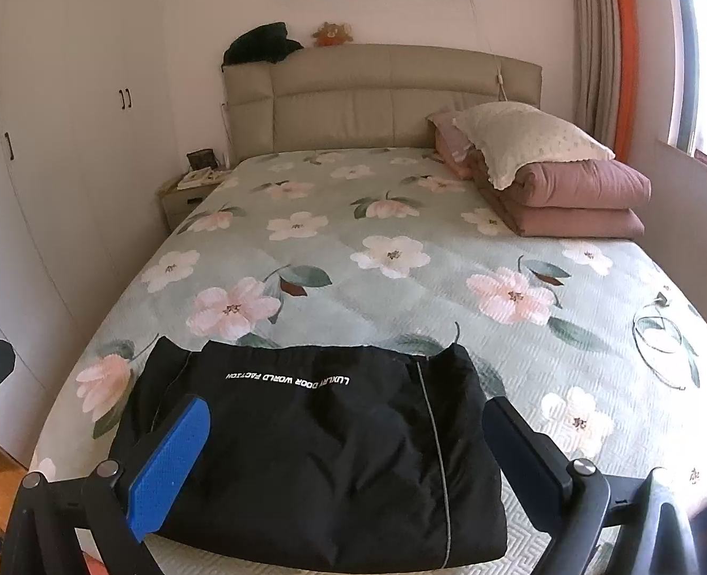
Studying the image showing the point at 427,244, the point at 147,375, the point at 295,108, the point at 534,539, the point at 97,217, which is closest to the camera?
the point at 534,539

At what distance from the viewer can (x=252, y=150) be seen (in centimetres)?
169.5

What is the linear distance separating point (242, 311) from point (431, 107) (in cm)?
156.1

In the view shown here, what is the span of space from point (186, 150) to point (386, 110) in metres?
1.372

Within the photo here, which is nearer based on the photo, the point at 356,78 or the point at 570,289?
the point at 570,289

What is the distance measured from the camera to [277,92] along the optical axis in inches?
61.22

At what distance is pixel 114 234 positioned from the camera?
143.4 cm

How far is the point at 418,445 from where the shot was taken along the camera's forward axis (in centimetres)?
35.2

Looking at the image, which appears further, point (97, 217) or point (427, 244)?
point (97, 217)

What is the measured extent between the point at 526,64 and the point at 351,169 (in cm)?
134.6

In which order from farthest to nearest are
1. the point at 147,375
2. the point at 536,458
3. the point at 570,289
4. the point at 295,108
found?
1. the point at 295,108
2. the point at 570,289
3. the point at 147,375
4. the point at 536,458

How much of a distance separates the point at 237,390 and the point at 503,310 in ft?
1.610

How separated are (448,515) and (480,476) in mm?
66

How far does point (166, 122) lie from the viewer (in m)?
1.787

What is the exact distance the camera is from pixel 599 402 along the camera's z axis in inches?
15.30

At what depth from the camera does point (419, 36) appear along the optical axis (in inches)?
58.10

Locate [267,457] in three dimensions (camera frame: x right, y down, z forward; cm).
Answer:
(-10.1, 19.8, 33.7)

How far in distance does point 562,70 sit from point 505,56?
1.494 feet

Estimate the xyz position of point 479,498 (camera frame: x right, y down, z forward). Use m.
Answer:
(0.145, 0.237, 0.293)

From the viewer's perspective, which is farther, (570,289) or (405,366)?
(570,289)

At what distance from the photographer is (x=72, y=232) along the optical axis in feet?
3.656

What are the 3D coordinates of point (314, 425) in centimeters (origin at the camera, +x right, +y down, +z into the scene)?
(-4.9, 17.1, 37.9)

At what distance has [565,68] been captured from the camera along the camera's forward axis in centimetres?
145.9
